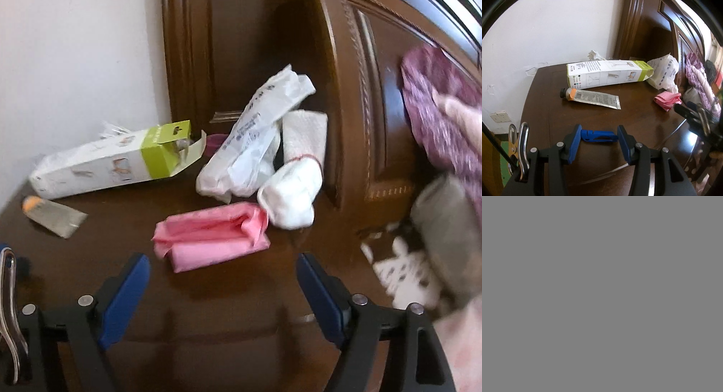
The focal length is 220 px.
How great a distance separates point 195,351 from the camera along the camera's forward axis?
0.348ft

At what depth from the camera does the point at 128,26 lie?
23.4 cm

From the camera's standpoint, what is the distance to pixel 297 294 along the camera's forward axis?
13.9 cm

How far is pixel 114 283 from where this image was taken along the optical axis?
7.5cm

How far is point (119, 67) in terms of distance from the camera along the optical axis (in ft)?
0.895

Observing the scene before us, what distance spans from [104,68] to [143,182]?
22.5 centimetres

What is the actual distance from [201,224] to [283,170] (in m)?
0.092

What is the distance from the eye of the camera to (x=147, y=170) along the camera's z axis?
0.682 ft

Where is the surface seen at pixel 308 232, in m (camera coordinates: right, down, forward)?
(0.060, 0.031, 0.185)

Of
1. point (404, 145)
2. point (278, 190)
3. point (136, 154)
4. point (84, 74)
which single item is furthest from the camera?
point (84, 74)

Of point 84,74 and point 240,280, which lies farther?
point 84,74

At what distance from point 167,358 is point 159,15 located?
0.406 metres

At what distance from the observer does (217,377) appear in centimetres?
9.4

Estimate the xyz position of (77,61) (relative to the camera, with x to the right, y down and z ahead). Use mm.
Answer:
(-269, -227, 242)

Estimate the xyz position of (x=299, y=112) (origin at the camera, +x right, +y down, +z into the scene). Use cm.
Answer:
(6.2, -8.7, 21.5)

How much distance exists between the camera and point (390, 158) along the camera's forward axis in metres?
0.222

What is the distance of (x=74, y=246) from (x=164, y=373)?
0.142 metres

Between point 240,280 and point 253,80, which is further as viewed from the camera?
point 253,80

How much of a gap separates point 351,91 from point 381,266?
20.0 centimetres

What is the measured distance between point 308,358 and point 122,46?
43.0 centimetres

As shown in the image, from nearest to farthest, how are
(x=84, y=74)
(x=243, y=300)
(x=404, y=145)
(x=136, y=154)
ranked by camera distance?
(x=243, y=300), (x=136, y=154), (x=404, y=145), (x=84, y=74)

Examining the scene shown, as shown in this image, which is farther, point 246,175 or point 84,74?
point 84,74

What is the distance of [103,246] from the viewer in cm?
16.3
